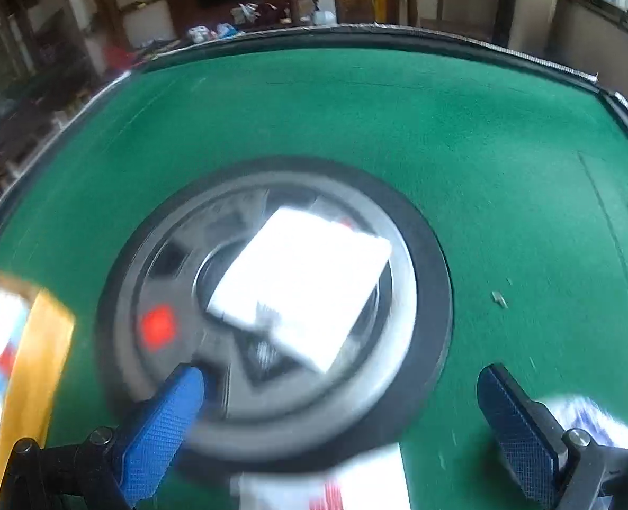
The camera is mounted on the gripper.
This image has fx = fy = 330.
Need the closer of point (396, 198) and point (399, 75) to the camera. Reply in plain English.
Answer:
In this photo, of point (396, 198) and point (399, 75), the one closer to the camera is point (396, 198).
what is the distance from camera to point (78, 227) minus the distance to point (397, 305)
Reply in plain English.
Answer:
From the viewpoint, point (78, 227) is farther than point (397, 305) by approximately 8.7 centimeters.
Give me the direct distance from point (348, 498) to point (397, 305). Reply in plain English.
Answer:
In the real scene, point (348, 498) and point (397, 305) are separated by 11.1 centimeters, point to point.
